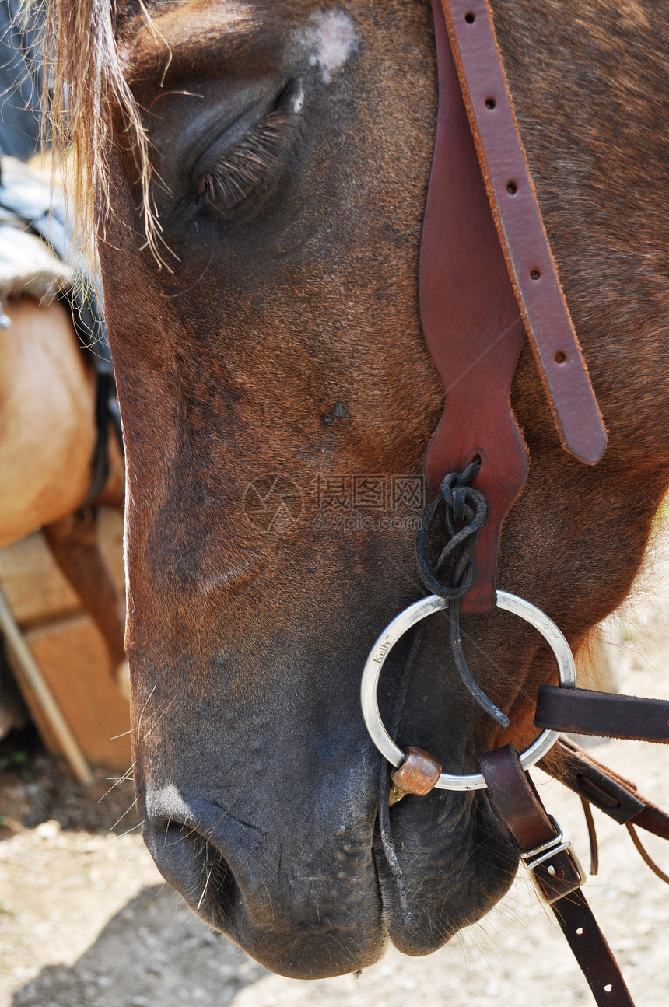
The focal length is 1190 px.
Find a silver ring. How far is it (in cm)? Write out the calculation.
Position in the image: (422, 613)
Edges: (364, 704), (572, 654)
Apparent size = √((572 − 364)² + (704 − 654)²) = 214 px
Real size ≈ 8.3 cm
Depth = focal length × real size ÷ apparent size = 1190 × 8.3 ÷ 214 = 46.2 cm
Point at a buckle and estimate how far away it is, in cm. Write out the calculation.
Position in the image: (554, 867)
Edges: (549, 816), (558, 900)
Apparent size = √((558 − 549)² + (900 − 816)²) = 84 px
Real size ≈ 3.6 cm
Depth = focal length × real size ÷ apparent size = 1190 × 3.6 ÷ 84 = 51.0 cm
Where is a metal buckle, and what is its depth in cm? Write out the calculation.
Position in the image: (547, 855)
Edges: (550, 815), (554, 901)
Apparent size = √((554 − 550)² + (901 − 815)²) = 86 px
Real size ≈ 3.5 cm
Depth = focal length × real size ÷ apparent size = 1190 × 3.5 ÷ 86 = 48.4 cm
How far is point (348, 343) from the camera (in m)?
0.454
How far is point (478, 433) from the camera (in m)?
0.456
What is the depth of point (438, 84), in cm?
44.2
